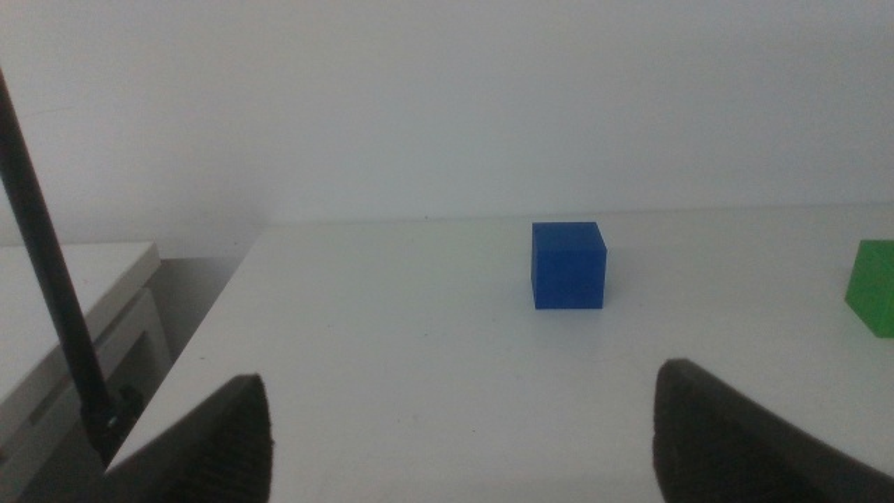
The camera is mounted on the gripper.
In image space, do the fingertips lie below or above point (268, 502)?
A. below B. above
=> B
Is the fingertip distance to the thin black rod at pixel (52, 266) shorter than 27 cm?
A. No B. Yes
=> A
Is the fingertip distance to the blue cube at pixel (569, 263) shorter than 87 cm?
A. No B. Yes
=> B
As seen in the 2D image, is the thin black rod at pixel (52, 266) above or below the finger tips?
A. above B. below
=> A
